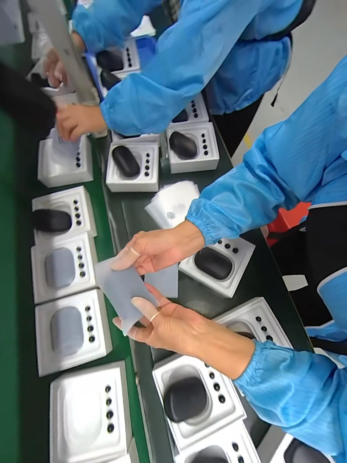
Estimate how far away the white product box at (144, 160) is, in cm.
55.8
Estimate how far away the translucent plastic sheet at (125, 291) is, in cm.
31.8
